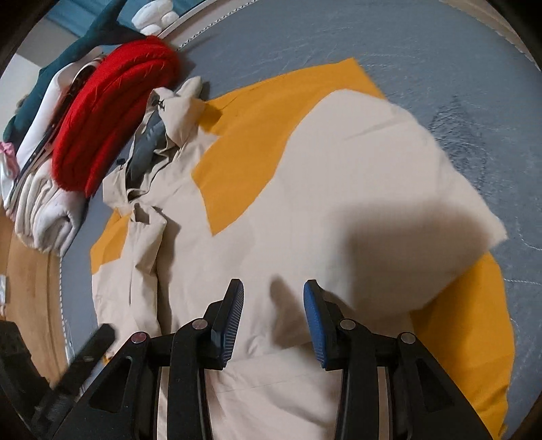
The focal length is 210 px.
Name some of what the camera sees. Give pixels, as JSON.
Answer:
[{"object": "jacket", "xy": [338, 162]}, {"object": "wooden floor", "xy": [26, 284]}, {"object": "grey mat", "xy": [423, 44]}]

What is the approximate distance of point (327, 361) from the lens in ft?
0.21

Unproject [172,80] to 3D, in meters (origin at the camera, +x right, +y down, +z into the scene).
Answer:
(-0.274, -0.414, 0.421)

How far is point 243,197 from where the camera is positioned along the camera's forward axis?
0.19 metres

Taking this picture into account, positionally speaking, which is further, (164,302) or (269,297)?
(164,302)

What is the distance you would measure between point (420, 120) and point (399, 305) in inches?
6.77

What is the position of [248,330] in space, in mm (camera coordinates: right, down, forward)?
(-19, 84, 161)

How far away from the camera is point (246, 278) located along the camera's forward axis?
176 mm

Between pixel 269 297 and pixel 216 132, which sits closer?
pixel 269 297

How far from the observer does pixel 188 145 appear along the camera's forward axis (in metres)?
0.24

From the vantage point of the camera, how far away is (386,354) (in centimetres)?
6.3

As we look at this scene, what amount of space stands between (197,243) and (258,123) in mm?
139

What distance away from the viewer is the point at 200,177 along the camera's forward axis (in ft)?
0.68

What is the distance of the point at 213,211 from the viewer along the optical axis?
7.93 inches

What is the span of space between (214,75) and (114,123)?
1.116ft

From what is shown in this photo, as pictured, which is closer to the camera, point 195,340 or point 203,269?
point 195,340

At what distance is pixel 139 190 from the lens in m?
0.28

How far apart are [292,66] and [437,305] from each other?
13.16 inches
